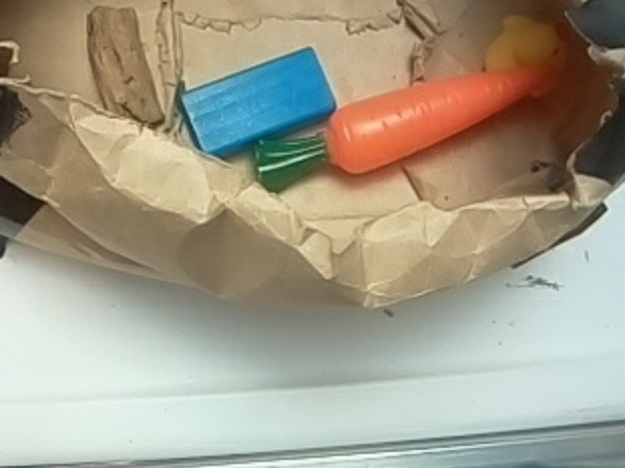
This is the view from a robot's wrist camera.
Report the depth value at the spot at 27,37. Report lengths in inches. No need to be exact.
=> 11 inches
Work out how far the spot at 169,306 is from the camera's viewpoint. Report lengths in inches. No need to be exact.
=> 11 inches
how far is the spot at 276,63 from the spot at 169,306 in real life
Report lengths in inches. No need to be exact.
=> 4 inches
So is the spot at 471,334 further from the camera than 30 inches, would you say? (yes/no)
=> no
